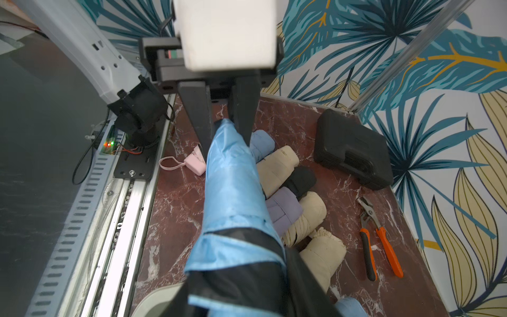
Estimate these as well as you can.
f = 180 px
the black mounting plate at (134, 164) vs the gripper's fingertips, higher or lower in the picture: Higher
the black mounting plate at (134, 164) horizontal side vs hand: Left
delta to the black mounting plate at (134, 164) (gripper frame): Left by 25.6 cm, down by 10.3 cm, forward by 27.8 cm
